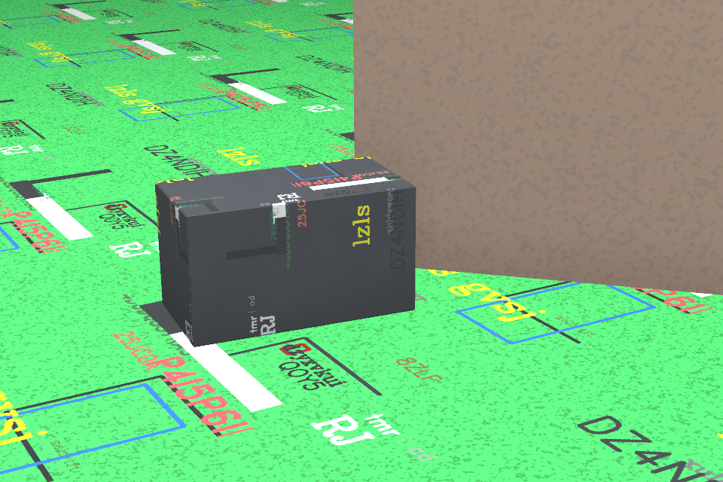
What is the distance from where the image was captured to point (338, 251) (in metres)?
0.665

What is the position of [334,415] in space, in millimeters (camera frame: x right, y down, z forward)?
(-13, 80, 578)

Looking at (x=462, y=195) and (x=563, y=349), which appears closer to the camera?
(x=563, y=349)

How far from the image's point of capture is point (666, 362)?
629 mm

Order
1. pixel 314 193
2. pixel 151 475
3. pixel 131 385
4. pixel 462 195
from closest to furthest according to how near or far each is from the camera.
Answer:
pixel 151 475, pixel 131 385, pixel 314 193, pixel 462 195

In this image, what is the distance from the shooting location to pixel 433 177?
736mm

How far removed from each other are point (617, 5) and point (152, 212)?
0.353 meters

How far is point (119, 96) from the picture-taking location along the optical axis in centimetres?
120.4

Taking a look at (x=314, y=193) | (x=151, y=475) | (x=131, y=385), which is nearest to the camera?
(x=151, y=475)

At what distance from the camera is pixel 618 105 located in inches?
27.31

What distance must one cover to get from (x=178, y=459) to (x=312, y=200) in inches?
6.57

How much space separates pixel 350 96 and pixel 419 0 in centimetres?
49.1

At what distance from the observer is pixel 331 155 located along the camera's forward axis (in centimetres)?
99.8

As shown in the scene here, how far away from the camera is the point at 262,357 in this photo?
2.093ft

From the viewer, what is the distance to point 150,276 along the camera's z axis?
74.7 centimetres

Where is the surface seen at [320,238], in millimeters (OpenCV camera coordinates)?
(-21, -1, 658)

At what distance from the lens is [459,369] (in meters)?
0.623

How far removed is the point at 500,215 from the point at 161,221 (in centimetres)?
19.6

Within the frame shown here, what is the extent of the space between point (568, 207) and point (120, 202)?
0.331 metres

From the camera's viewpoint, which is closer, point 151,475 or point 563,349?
point 151,475

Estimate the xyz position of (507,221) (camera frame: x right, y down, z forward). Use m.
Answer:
(0.085, -0.012, 0.732)

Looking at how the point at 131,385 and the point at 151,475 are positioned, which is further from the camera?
the point at 131,385

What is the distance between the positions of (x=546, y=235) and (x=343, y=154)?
0.303 m
